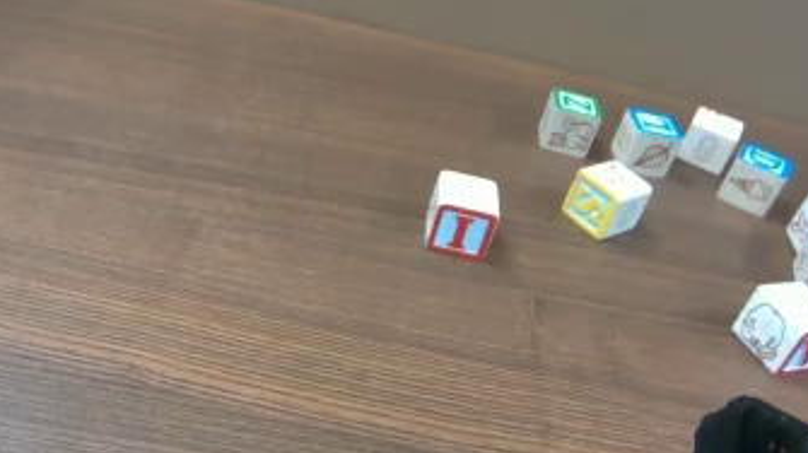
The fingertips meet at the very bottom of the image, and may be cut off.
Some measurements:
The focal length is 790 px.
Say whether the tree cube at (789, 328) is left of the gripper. no
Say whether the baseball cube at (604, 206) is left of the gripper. no
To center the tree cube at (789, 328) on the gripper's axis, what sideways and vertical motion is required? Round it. It's 20 cm to the right and 15 cm down in the gripper's frame.
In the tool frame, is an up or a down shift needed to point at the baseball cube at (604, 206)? It's down.
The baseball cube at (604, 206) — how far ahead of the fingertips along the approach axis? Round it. 30 cm ahead.
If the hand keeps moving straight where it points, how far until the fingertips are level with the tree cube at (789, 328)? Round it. About 21 cm, forward only.
